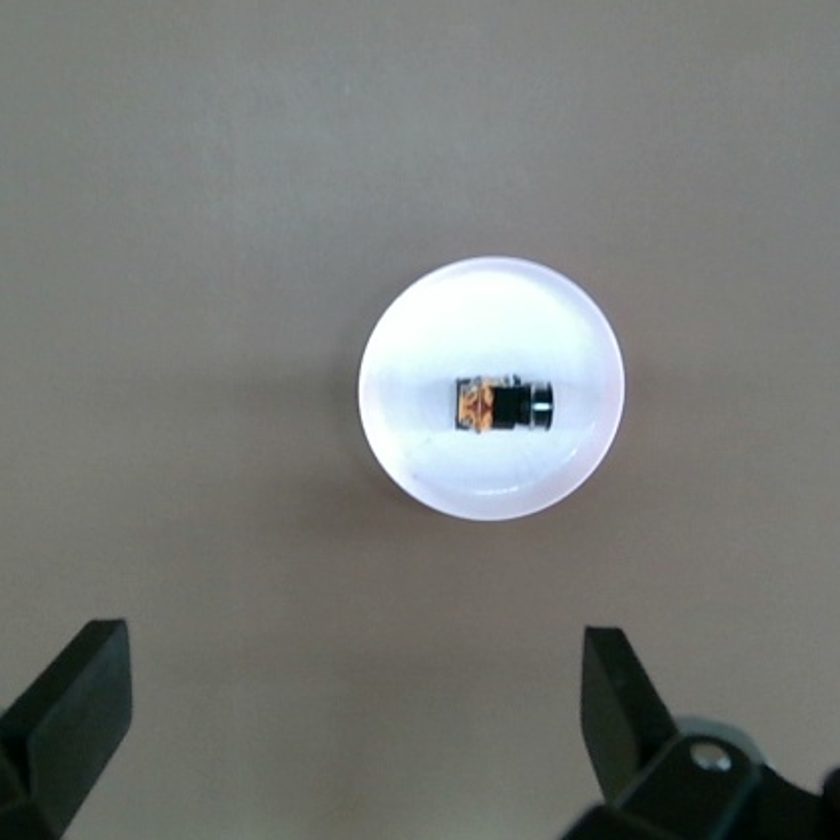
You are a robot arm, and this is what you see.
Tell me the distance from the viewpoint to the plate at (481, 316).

That's 0.546 metres.

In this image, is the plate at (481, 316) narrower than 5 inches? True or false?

false

